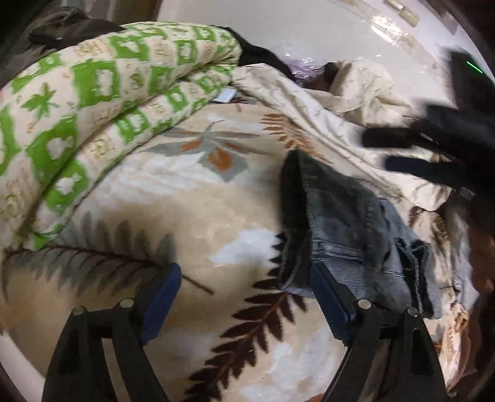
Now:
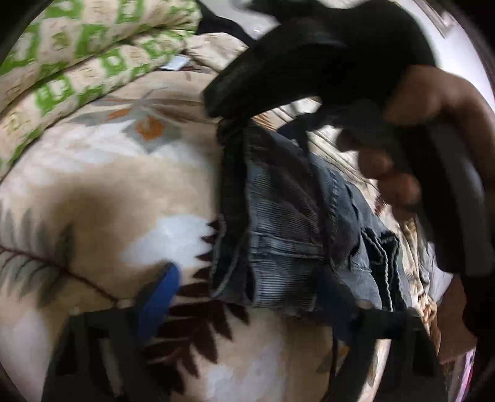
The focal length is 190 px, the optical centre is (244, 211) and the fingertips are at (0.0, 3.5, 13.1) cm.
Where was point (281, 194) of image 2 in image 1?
[330, 211]
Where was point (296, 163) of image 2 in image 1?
[340, 187]
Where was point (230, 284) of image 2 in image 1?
[295, 279]
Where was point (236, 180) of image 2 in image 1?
[295, 201]
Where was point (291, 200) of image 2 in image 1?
[337, 216]
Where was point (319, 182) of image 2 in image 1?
[357, 202]
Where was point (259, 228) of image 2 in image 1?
[317, 237]
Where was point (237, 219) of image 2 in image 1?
[295, 231]
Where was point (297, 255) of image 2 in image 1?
[343, 256]
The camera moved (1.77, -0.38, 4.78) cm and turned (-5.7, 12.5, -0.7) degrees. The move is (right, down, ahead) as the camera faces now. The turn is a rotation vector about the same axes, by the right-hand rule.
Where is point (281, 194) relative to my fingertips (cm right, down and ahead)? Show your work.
Same point in image 1: (330, 211)
Lens distortion: small
With the camera's turn undone = (330, 211) rotated by (5.7, -12.5, 0.7) degrees = (284, 193)
Shift in x = 284 - 281 = 3 px, too small to triangulate
Depth by eye ~ 13.2 cm
Right of the camera = (x - centre x) * depth / focal length = (281 - 244) * 13.2 / 190 = 2.6 cm
Down from the camera = (y - centre y) * depth / focal length = (194 - 211) * 13.2 / 190 = -1.2 cm
Offset = (right, down, depth) - fingertips = (2.6, -1.2, 13.2) - (0.0, 3.5, 13.1) = (2.6, -4.7, 0.1) cm
If I closed now, would that point be between the fingertips? no
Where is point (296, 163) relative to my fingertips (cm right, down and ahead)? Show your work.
Same point in image 1: (340, 187)
Lens distortion: too large to triangulate
Depth by eye ~ 15.6 cm
Right of the camera ~ 4.5 cm
Down from the camera ~ -4.2 cm
Offset = (right, down, depth) - fingertips = (4.5, -4.2, 15.6) - (0.0, 3.5, 13.1) = (4.5, -7.7, 2.5) cm
If I closed now, would that point be between the fingertips? no
